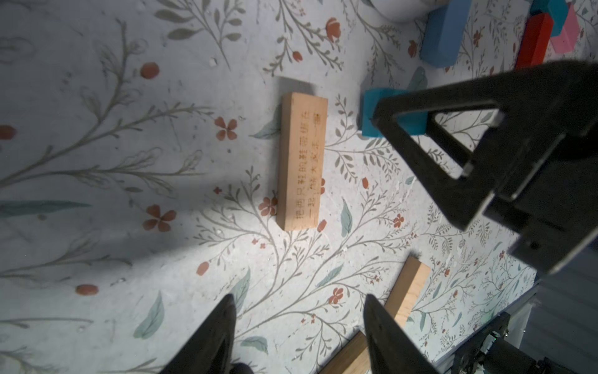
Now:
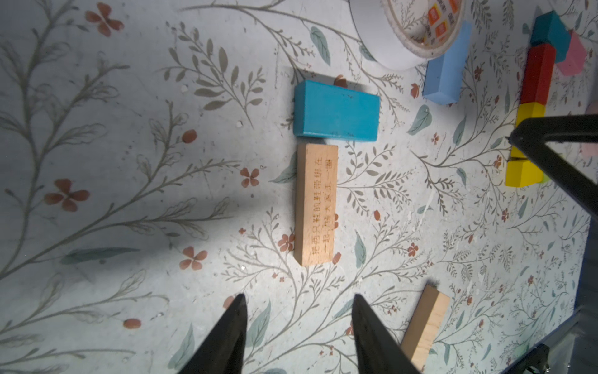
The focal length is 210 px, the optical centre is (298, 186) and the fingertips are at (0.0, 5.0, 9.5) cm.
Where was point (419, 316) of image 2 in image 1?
[400, 286]
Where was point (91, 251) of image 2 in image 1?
[25, 204]
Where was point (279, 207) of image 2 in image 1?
[261, 166]
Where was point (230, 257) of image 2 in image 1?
[204, 219]
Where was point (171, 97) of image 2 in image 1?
[124, 15]
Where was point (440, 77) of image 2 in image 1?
[441, 34]
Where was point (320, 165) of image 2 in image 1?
[308, 119]
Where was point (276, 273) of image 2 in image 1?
[256, 239]
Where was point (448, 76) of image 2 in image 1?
[448, 34]
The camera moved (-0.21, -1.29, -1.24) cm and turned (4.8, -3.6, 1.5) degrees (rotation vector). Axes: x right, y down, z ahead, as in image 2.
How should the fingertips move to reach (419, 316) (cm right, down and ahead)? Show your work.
In image 1: (400, 286)
Lens distortion: small
Without the rotation = (400, 286) rotated by (-4.8, 3.6, -1.5) degrees = (425, 309)
Shift in y = 309 − 316 = -7 px, too small to triangulate
Depth by eye ≈ 21.2 cm
Right of the camera ≈ 12.3 cm
Down from the camera ≈ 12.4 cm
Offset = (right, down, depth) − fingertips = (12.3, 12.4, 21.2) − (0.0, 5.0, 9.5) = (12.3, 7.4, 11.7) cm
Between the fingers? no
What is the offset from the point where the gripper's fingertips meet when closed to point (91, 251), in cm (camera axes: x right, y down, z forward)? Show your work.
In image 1: (25, 204)
Lens distortion: small
Without the rotation = (25, 204) rotated by (-4.8, 3.6, -1.5) degrees = (56, 226)
Shift in x = 56 − 91 = -35 px
Pixels from centre = 56 − 298 = -242 px
Depth = (focal length × move right − pixels from centre × move ahead) ÷ shift = (210 × (-0.21) − (-242) × (-1.24)) ÷ (-35) = (-44.1 − 300.08) ÷ (-35) = -344.18 ÷ (-35) = 9.8 cm
Right of the camera ≈ -9.8 cm
Down from the camera ≈ 2.9 cm
Offset = (right, down, depth) − fingertips = (-9.8, 2.9, 9.8) − (0.0, 5.0, 9.5) = (-9.8, -2.1, 0.3) cm
Between the fingers? no
